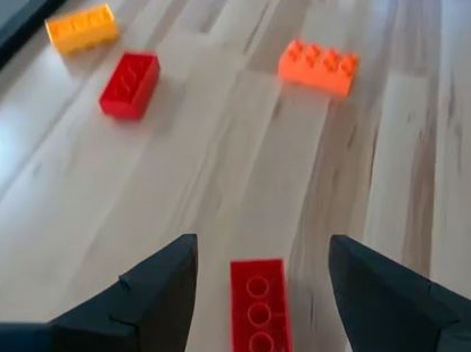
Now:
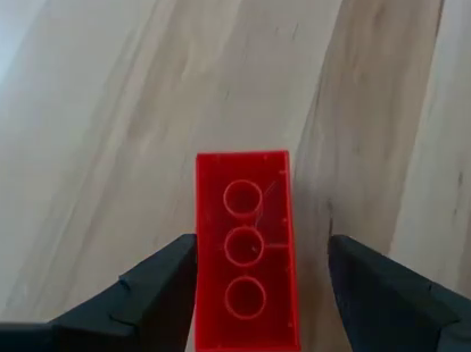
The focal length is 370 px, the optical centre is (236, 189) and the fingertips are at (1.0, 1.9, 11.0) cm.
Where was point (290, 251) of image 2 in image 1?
[286, 317]
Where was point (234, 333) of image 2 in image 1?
out of view
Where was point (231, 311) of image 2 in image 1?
out of view
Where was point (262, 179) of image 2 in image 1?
[268, 276]
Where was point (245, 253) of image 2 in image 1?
[260, 319]
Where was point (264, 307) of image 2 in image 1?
[272, 350]
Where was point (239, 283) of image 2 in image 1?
[257, 336]
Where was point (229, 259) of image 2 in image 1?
[250, 322]
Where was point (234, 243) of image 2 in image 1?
[253, 312]
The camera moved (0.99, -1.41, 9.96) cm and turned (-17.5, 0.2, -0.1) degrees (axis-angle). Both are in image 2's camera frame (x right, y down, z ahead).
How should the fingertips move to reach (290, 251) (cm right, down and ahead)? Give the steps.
Same point in image 1: (286, 317)
Lens distortion: small
Corrected for the turn = (286, 317) rotated by (17.5, -0.2, 0.1) degrees = (282, 199)
Disparity in y = 199 - 251 = -52 px
Pixels from centre = 199 - 189 = 10 px
Depth = (focal length * move down - pixels from centre * move ahead) / disparity = (370 * (-1.41) - 10 * 9.96) / (-52) = (-521.7 - 99.6) / (-52) = -621.3 / (-52) = 11.9 cm
Right of the camera = (x - centre x) * depth / focal length = (290 - 236) * 11.9 / 370 = 1.7 cm
Down from the camera = (y - centre y) * depth / focal length = (251 - 189) * 11.9 / 370 = 2.0 cm
Offset = (right, down, depth) - fingertips = (1.7, 2.0, 11.9) - (1.0, 1.9, 11.0) = (0.7, 0.1, 0.9) cm
Is that point where the fingertips would close? maybe
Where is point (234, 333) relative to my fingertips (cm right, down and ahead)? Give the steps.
Same point in image 1: out of view, so can't triangulate
Depth: about 11.5 cm
Right of the camera = (x - centre x) * depth / focal length = (234 - 236) * 11.5 / 370 = -0.1 cm
Down from the camera = (y - centre y) * depth / focal length = (333 - 189) * 11.5 / 370 = 4.5 cm
Offset = (right, down, depth) - fingertips = (-0.1, 4.5, 11.5) - (1.0, 1.9, 11.0) = (-1.1, 2.6, 0.5) cm
Is that point where the fingertips would close? no
